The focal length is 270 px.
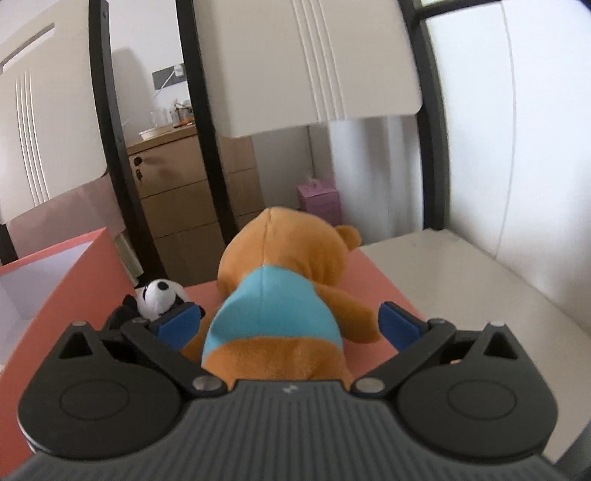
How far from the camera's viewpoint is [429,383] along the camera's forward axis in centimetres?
5.1

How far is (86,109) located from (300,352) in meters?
0.392

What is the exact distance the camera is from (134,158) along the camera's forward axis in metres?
0.690

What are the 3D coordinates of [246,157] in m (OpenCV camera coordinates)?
(-0.121, -0.239, 0.783)

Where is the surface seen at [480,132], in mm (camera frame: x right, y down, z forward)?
(251, -138, 274)

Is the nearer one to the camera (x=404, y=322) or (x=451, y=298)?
(x=404, y=322)

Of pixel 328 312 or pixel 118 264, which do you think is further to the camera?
pixel 118 264

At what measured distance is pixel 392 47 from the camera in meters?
0.296

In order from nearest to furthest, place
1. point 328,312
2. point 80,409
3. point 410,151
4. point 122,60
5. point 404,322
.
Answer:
point 80,409
point 404,322
point 328,312
point 410,151
point 122,60

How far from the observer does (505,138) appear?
234 millimetres

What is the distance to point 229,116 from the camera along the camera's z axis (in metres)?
0.303

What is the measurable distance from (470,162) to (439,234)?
0.121 metres

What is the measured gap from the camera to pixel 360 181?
2.535ft

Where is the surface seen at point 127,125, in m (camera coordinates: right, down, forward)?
(-0.702, -0.501, 0.994)

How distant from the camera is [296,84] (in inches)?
11.86

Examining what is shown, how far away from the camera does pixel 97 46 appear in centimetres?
23.9

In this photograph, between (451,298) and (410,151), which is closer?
(451,298)

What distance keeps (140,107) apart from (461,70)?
1175 mm

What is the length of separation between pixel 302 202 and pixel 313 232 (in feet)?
2.782

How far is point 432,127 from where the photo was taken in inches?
13.25

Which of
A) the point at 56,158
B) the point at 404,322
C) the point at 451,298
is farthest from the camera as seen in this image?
the point at 56,158

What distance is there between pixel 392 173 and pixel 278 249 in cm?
47.1

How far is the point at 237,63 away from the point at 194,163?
1.701 ft
